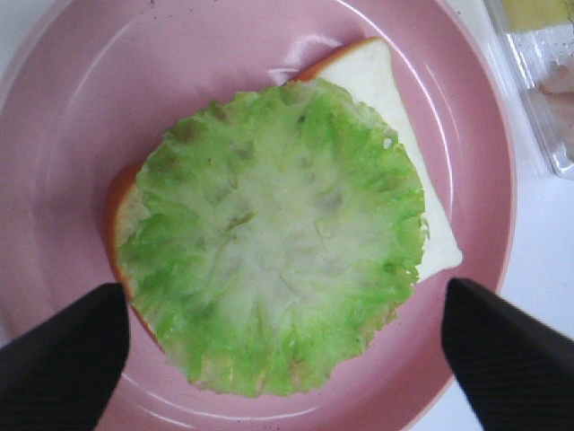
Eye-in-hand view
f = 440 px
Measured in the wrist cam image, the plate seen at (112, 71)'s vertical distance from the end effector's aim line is 5.8 cm up.
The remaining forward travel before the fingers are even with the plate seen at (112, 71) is 5.9 cm.
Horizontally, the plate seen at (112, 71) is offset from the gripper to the left.
